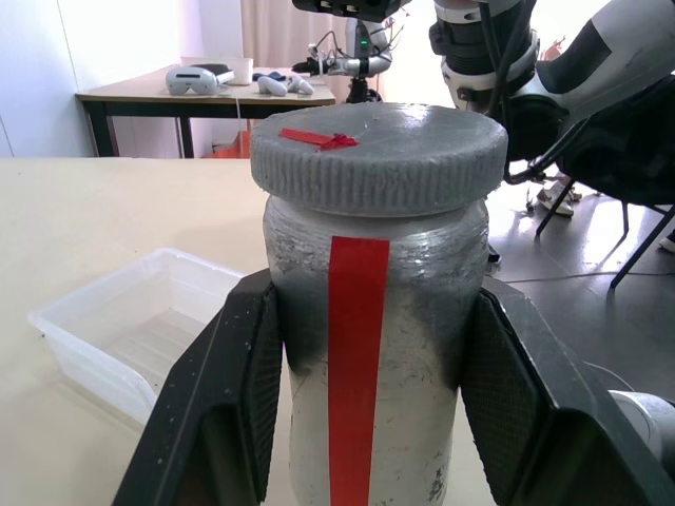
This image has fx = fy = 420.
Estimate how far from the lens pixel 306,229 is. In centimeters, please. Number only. 7.0
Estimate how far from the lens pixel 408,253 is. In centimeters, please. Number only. 6.7
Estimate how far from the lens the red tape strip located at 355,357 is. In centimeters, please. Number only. 7.5
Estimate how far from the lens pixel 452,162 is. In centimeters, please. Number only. 6.2
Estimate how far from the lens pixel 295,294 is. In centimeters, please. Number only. 7.6
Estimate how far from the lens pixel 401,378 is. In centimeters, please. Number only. 7.7
